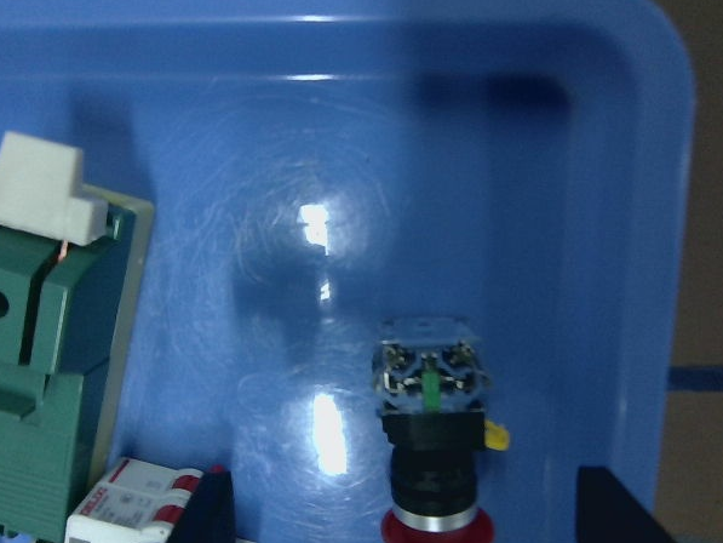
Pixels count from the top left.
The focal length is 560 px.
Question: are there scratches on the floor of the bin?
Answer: Yes, there are fine scuff marks on its floor.

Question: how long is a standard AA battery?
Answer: It's about 50 mm long.

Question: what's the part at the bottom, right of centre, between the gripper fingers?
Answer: a red push button switch with its contact block

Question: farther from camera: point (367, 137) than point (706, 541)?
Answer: no

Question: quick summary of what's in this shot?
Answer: A wrist-camera view down into a blue plastic tub holding a few electrical parts, with dark gripper fingers at the bottom edge.

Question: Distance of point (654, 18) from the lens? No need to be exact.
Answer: 14 centimeters

